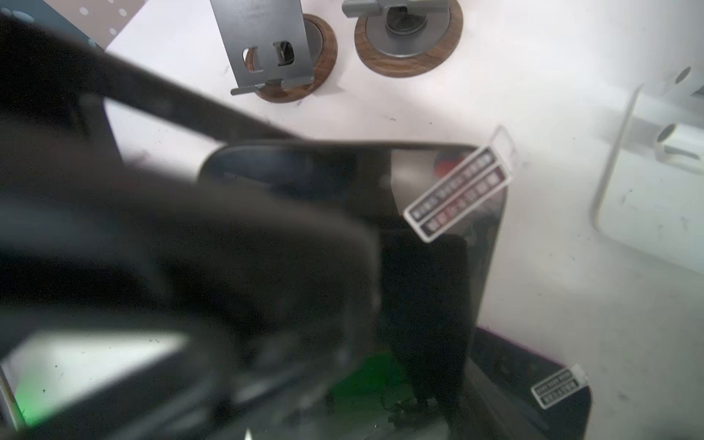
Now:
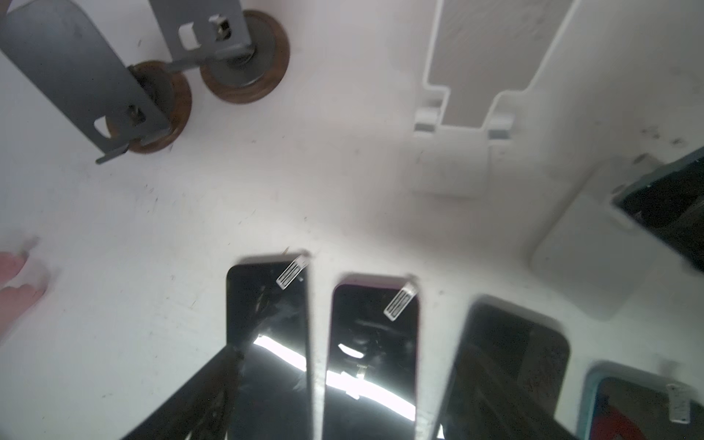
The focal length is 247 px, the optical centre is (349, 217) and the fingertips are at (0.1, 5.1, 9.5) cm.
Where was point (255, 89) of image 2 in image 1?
[412, 63]
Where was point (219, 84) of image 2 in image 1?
[373, 49]
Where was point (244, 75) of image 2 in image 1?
[403, 46]
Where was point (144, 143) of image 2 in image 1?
[283, 87]
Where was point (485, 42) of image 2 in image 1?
out of view
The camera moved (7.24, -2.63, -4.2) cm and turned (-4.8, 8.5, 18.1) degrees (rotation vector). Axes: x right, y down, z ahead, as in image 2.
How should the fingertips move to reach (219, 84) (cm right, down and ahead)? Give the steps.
Same point in image 1: (373, 49)
Lens distortion: small
Corrected for the turn = (373, 49) rotated by (4.8, -8.5, -18.1) degrees = (276, 22)
Disparity in y = 22 − 84 = -62 px
Pixels from centre = 22 − 217 = -195 px
Depth = (focal length × move down − pixels from centre × move ahead) ÷ disparity = (247 × (-2.63) − (-195) × (-4.2)) ÷ (-62) = (-649.61 − 819) ÷ (-62) = -1468.61 ÷ (-62) = 23.7 cm
Right of the camera ≈ -12.5 cm
Down from the camera ≈ -11.9 cm
From the fingertips = (right, down, depth) − fingertips = (-12.5, -11.9, 23.7) − (0.1, 5.1, 9.5) = (-12.6, -17.0, 14.2) cm
Between the fingers? no
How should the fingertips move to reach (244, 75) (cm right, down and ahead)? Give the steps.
Same point in image 1: (403, 46)
Lens distortion: small
Corrected for the turn = (403, 46) rotated by (4.8, -8.5, -18.1) degrees = (306, 12)
Disparity in y = 12 − 75 = -63 px
Pixels from centre = 12 − 217 = -205 px
Depth = (focal length × move down − pixels from centre × move ahead) ÷ disparity = (247 × (-2.63) − (-205) × (-4.2)) ÷ (-63) = (-649.61 − 861) ÷ (-63) = -1510.61 ÷ (-63) = 24.0 cm
Right of the camera ≈ -10.3 cm
Down from the camera ≈ -12.9 cm
From the fingertips = (right, down, depth) − fingertips = (-10.3, -12.9, 24.0) − (0.1, 5.1, 9.5) = (-10.4, -18.0, 14.5) cm
Between the fingers? no
